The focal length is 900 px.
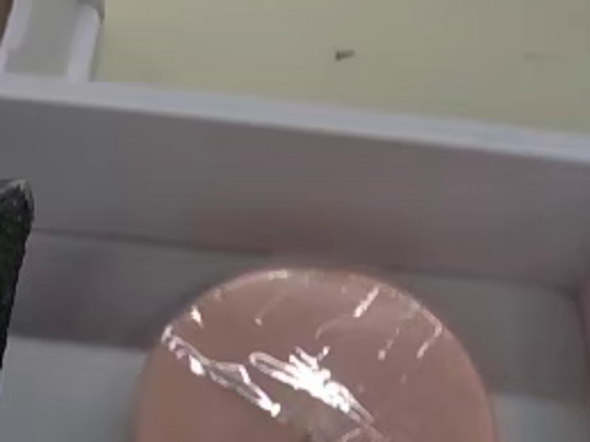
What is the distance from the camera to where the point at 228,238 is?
174 mm

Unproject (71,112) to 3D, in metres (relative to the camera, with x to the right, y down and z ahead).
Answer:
(-0.037, -0.018, 0.147)

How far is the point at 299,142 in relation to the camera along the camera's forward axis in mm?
152

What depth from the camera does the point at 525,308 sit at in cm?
18.2

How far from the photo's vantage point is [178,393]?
14.2 cm

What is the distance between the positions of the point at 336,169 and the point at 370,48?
13.8 centimetres

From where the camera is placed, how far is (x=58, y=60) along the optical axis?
25.6 centimetres

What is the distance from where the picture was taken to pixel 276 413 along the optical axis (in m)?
0.14

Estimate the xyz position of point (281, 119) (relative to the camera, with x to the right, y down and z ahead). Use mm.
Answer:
(-3, -17, 150)

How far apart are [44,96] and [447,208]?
2.90 inches

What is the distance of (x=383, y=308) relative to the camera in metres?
0.15

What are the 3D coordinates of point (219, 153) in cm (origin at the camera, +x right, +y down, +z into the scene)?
(-1.3, -1.2, 15.5)

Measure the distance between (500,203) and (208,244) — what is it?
0.06m

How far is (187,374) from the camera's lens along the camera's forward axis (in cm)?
14.4

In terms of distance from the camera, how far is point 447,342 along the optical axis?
0.15 m
